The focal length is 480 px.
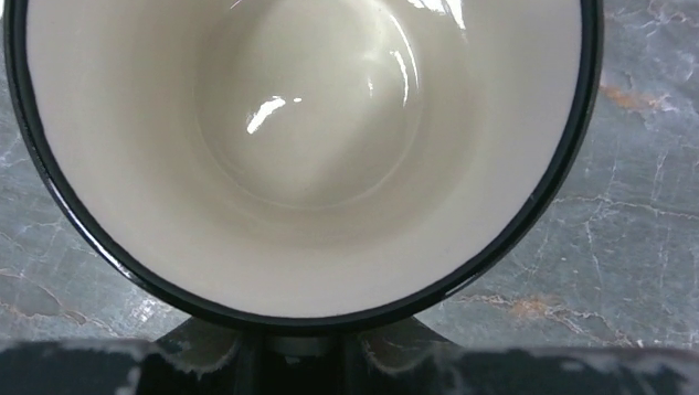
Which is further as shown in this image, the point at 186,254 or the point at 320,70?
the point at 320,70

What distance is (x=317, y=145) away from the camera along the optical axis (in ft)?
0.426

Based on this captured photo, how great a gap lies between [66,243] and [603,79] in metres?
0.250

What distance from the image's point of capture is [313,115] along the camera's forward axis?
0.130 metres

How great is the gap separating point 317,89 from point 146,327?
0.493 ft

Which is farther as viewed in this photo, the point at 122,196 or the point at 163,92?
the point at 163,92

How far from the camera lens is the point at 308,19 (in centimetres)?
12.6

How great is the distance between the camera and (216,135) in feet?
0.411

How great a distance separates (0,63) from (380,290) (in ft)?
0.711

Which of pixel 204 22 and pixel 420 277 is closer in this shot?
pixel 420 277

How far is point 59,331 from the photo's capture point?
213 mm

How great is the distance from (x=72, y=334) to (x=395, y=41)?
7.79 inches

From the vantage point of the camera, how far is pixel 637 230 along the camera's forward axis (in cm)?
21.8

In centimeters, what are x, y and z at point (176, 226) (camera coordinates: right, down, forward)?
(-3.6, 0.6, 9.6)

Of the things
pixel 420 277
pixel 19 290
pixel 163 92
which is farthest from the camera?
pixel 19 290

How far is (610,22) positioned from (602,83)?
2.6 cm

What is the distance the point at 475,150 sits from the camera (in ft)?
0.339

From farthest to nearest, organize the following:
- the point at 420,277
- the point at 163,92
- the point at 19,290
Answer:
1. the point at 19,290
2. the point at 163,92
3. the point at 420,277

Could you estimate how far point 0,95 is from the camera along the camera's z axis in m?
0.205

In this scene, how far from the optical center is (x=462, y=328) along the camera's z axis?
8.63 inches

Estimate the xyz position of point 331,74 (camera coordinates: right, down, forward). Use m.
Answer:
(-0.005, -0.033, 0.129)

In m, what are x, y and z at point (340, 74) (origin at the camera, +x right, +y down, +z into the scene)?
(-0.003, -0.033, 0.129)
